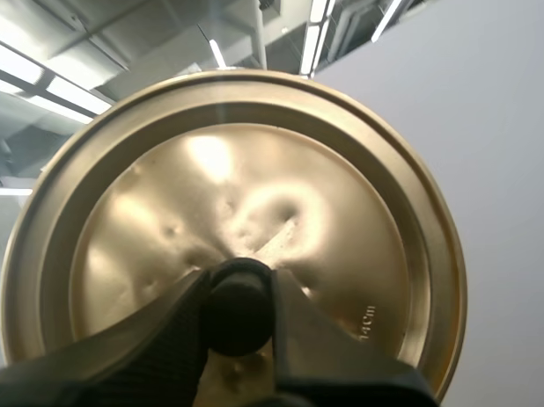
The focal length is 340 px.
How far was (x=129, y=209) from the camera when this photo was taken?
0.131 m

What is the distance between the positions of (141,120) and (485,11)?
568 millimetres

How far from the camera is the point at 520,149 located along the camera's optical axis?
0.437 m

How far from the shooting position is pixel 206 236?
5.05 inches

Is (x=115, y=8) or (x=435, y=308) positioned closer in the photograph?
(x=435, y=308)

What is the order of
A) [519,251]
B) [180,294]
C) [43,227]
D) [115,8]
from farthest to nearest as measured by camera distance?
[115,8], [519,251], [43,227], [180,294]

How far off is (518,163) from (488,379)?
10.66 inches

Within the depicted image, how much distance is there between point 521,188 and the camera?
427 millimetres

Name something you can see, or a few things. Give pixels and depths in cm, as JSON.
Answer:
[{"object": "lid", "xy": [342, 185], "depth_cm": 13.4}]

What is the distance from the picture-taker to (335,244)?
12.9cm

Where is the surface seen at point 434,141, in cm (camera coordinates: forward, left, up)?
(48.6, -23.4, 8.9)

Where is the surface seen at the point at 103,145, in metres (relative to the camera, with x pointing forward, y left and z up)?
(0.128, 0.063, 0.022)

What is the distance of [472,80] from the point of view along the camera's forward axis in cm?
48.1

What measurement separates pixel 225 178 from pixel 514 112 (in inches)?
18.97

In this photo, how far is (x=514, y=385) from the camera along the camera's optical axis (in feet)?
1.260

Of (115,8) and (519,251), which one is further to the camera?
(115,8)

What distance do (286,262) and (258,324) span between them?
0.029 metres

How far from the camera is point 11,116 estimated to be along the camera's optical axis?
308.2 cm
